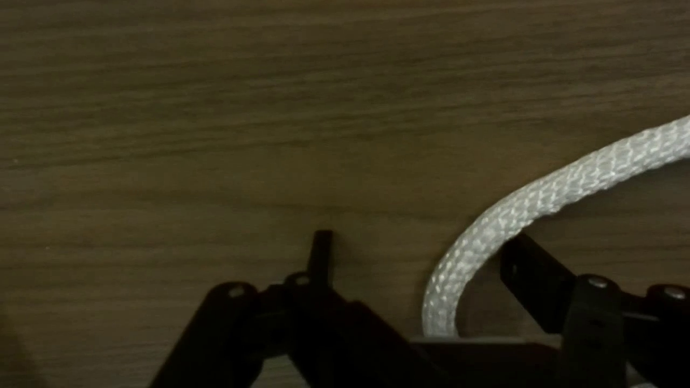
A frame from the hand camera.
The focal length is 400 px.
- the point at (263,278)-the point at (607,290) closer to camera: The point at (607,290).
- straight-line distance the point at (479,200) to the point at (367,85): 2.5 inches.
- depth reading for the point at (479,200): 6.3 inches.
- farther item, the point at (163,310) vs the point at (546,97): The point at (163,310).
- lens-to-point at (367,85) distance: 5.6 inches.
- the point at (146,109) distance from viewpoint: 5.8 inches.
- true distance the point at (146,109) to the point at (546,97): 5.8 inches.
